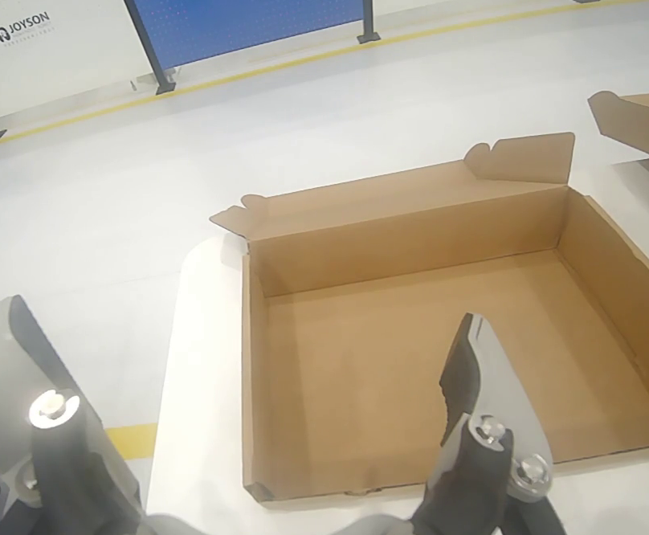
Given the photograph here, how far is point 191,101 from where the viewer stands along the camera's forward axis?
2.58m

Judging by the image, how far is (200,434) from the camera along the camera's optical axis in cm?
31.4

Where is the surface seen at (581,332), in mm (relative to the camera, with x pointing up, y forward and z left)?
(-56, 350, -221)

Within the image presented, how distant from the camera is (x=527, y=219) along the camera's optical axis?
15.67 inches

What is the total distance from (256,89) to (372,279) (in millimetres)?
2471

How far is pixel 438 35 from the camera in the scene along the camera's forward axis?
2672 millimetres

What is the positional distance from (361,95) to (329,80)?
308 millimetres

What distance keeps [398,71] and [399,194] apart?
218.7 cm

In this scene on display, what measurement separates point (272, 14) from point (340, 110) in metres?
1.02

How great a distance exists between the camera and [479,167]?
1.904 ft

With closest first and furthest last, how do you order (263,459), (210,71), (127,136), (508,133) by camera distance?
(263,459), (508,133), (127,136), (210,71)

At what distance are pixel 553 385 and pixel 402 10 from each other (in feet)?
10.04

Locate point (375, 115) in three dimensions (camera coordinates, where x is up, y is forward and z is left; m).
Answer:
(0.786, 2.103, -0.259)

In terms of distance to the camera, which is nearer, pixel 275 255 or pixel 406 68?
pixel 275 255

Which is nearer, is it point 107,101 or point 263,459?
point 263,459

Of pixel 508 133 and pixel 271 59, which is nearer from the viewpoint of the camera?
pixel 508 133

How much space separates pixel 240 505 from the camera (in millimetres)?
274

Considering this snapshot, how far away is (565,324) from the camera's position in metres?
0.36

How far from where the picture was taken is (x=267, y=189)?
1.80m

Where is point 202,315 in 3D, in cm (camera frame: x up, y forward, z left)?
(-5.2, 40.6, 13.3)

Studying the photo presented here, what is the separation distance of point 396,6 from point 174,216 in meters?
2.12

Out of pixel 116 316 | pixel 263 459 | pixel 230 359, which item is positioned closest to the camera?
pixel 263 459

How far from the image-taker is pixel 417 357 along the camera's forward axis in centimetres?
34.9
